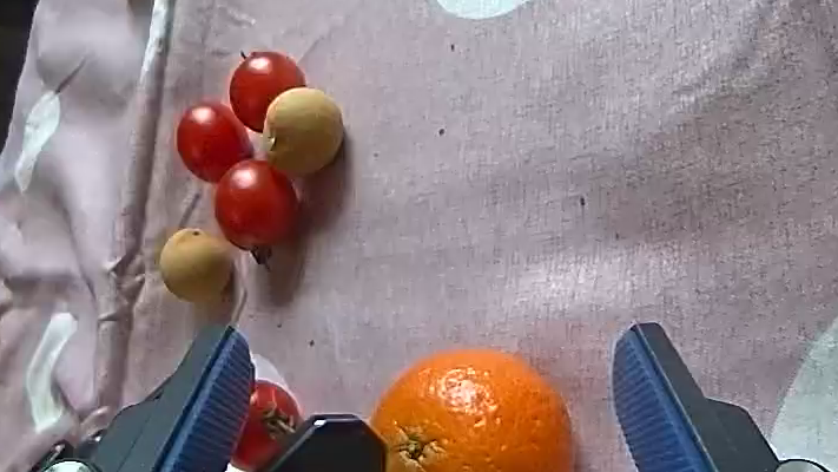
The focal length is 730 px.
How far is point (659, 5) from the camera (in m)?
0.156
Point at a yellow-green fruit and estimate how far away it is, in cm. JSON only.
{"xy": [303, 135], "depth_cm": 21.4}
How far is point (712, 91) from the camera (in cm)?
13.8
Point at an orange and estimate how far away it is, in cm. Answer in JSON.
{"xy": [473, 428], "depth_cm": 12.4}
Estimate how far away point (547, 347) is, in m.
0.152
